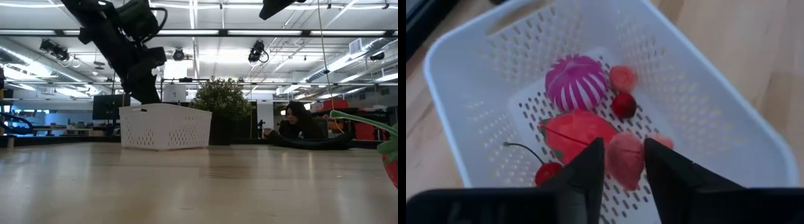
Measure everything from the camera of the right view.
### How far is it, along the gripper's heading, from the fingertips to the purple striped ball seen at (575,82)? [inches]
About 2.5 in.

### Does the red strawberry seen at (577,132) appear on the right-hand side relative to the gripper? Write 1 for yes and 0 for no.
0

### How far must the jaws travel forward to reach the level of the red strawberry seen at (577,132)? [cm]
About 3.4 cm.

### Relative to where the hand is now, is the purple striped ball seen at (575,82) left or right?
Left.

